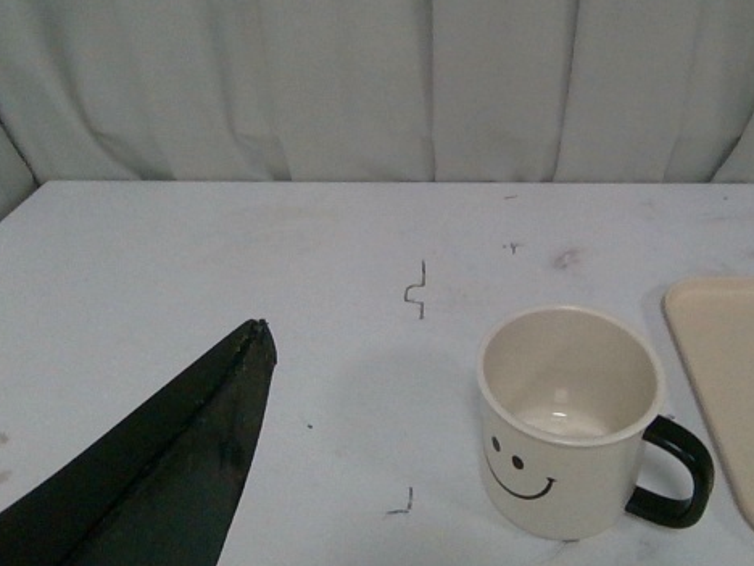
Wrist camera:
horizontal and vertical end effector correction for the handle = right: 0.098 meters; down: 0.239 meters
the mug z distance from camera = 0.390 meters
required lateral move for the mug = right
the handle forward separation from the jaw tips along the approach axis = 0.125 meters
